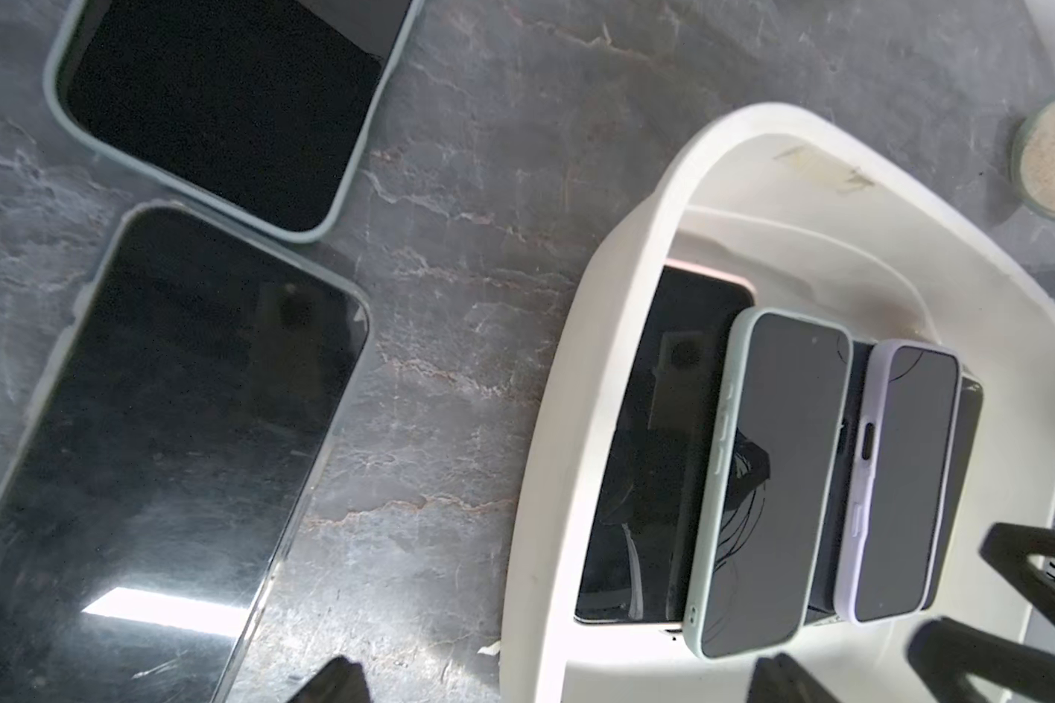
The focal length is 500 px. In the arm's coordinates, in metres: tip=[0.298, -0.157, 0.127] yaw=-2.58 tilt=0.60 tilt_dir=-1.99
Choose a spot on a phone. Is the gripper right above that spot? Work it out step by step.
Phone: pixel (787, 356)
Going straight down, the gripper lands at: (407, 490)
Offset right in the image ≈ 0.151 m
Offset up in the image ≈ 0.047 m
Image right, in the arm's axes = (cos(yaw), sin(yaw)) = (cos(-2.58), sin(-2.58)) = (-0.846, -0.533)
Image up, in the arm's axes = (-sin(yaw), cos(yaw)) = (0.533, -0.846)
Move = offset right · image right + offset up · image up = 0.151 · (-0.846, -0.533) + 0.047 · (0.533, -0.846) = (-0.103, -0.120) m
Target = tip + move = (0.298, -0.157) + (-0.103, -0.120) = (0.195, -0.277) m
Length of the move = √((-0.103)² + (-0.120)²) = 0.158 m
Lined up (within 0.02 m)? 0.158 ≥ 0.02, so no
